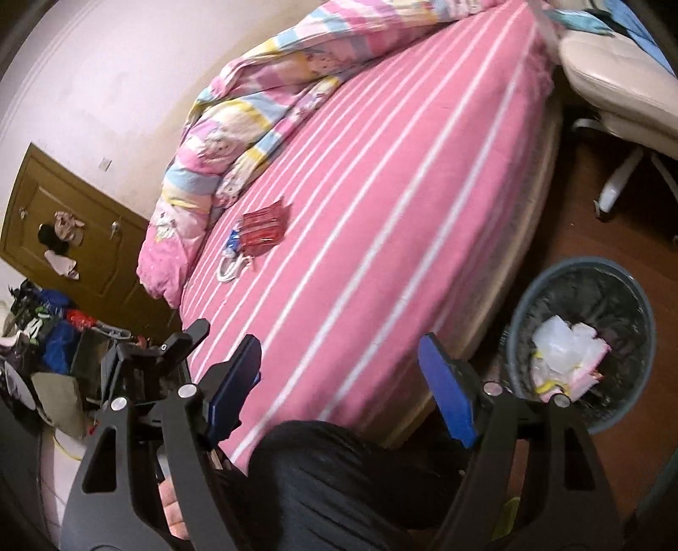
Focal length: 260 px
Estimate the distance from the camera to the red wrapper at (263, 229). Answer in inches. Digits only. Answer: 18.9
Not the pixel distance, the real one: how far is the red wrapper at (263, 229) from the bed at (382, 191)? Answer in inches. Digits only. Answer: 9.6
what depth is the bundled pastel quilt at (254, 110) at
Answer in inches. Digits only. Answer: 25.7
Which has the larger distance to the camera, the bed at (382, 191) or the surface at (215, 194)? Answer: surface at (215, 194)
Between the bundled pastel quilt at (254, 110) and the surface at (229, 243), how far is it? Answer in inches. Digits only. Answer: 17.0
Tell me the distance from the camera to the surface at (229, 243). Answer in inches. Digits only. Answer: 21.9
